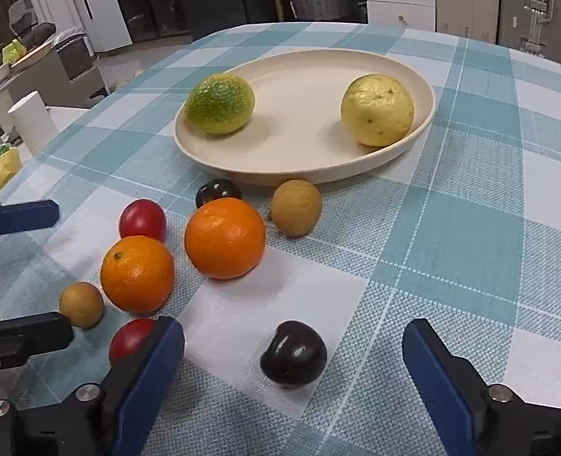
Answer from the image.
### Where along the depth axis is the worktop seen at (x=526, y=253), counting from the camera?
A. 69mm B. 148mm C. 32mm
B.

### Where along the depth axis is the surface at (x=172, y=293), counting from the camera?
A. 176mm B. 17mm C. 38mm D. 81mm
A.

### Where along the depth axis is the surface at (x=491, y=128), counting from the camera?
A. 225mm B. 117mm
A.

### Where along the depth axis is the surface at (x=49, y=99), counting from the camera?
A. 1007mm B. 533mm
A.

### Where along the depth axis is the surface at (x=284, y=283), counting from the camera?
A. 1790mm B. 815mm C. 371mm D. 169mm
D.

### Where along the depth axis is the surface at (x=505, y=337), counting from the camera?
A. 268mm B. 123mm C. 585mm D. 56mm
B.

